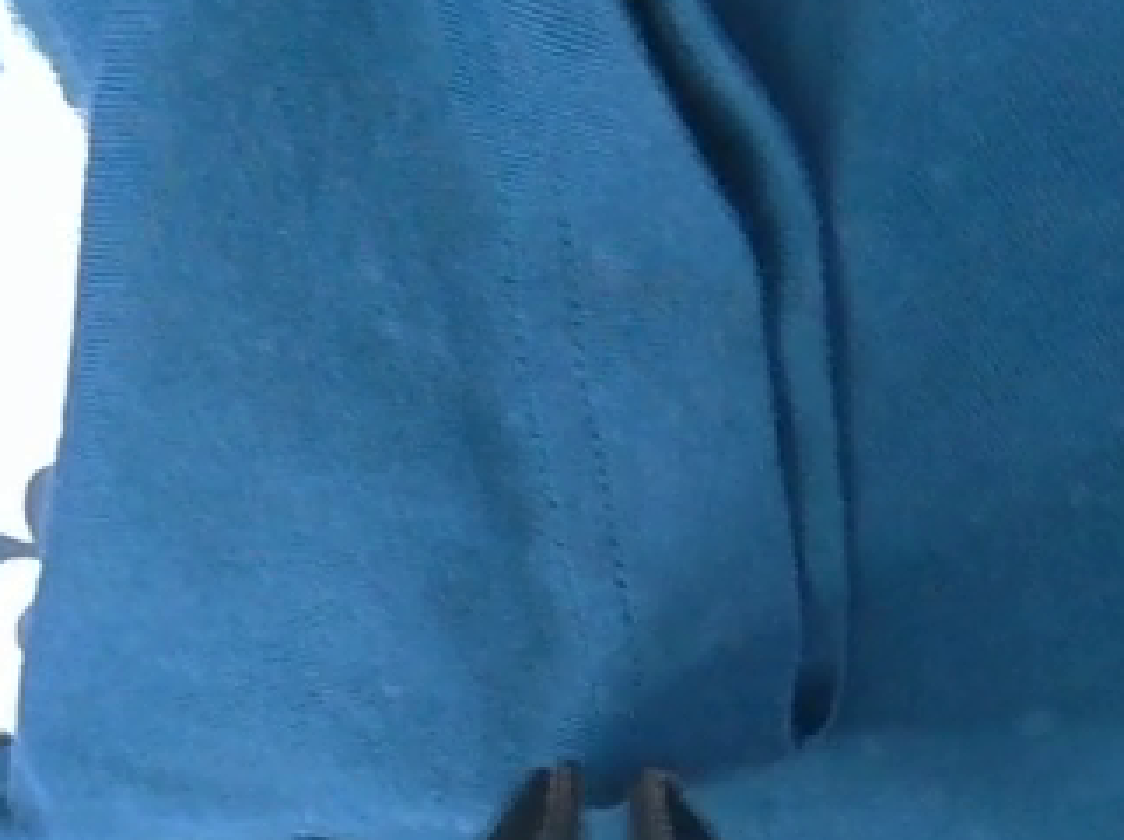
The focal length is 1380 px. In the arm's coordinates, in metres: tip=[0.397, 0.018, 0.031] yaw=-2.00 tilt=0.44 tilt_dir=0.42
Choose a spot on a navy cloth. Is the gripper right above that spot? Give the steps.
Navy cloth: pixel (751, 292)
Spot straight below the gripper: (640, 719)
Gap right in the image ≈ 0.010 m
Gap up in the image ≈ 0.052 m
Image right, in the arm's axes = (cos(yaw), sin(yaw)) = (cos(-2.00), sin(-2.00)) = (-0.416, -0.909)
Image up, in the arm's axes = (-sin(yaw), cos(yaw)) = (0.909, -0.416)
Move = gap right × image right + gap up × image up = 0.010 × (-0.416, -0.909) + 0.052 × (0.909, -0.416) = (0.043, -0.031) m
Target = tip + move = (0.397, 0.018) + (0.043, -0.031) = (0.440, -0.013) m
Length of the move = √(0.043² + (-0.031)²) = 0.053 m
Lined up (within 0.02 m)? 0.053 ≥ 0.02, so no
